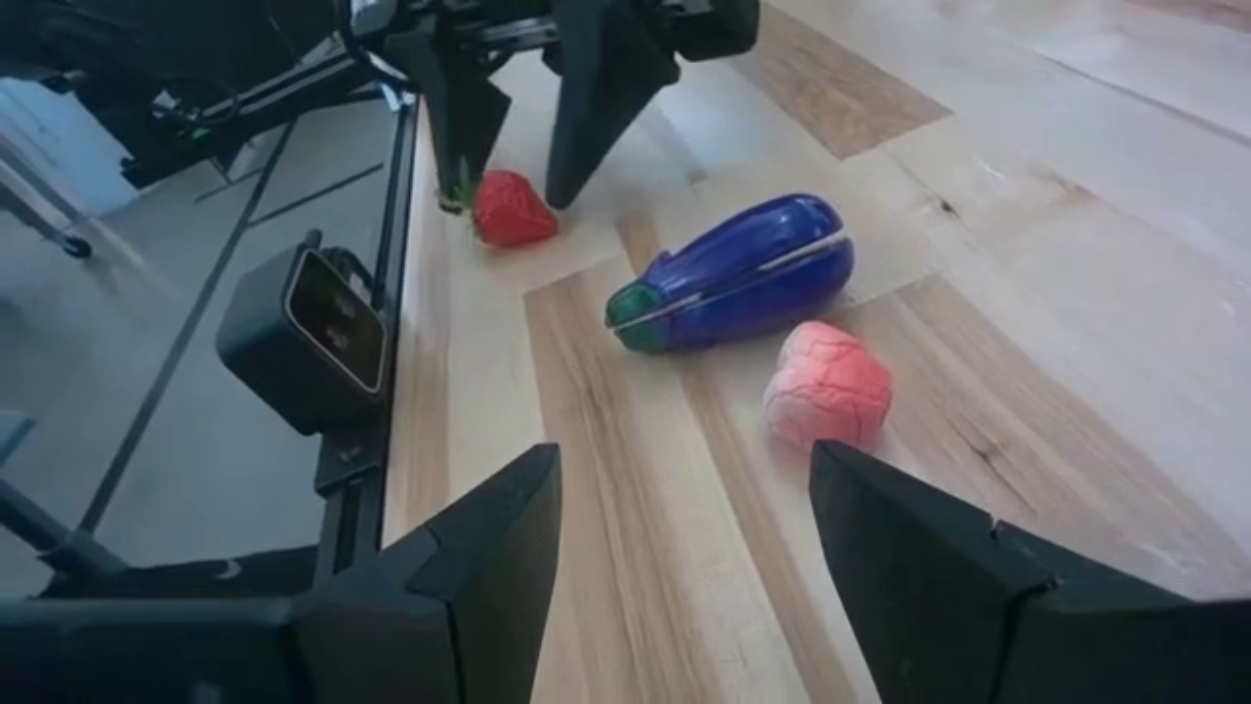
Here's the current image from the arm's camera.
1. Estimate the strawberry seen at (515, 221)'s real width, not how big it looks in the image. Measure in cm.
roughly 2.9 cm
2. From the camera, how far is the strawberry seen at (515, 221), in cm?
Depth: 26.0 cm.
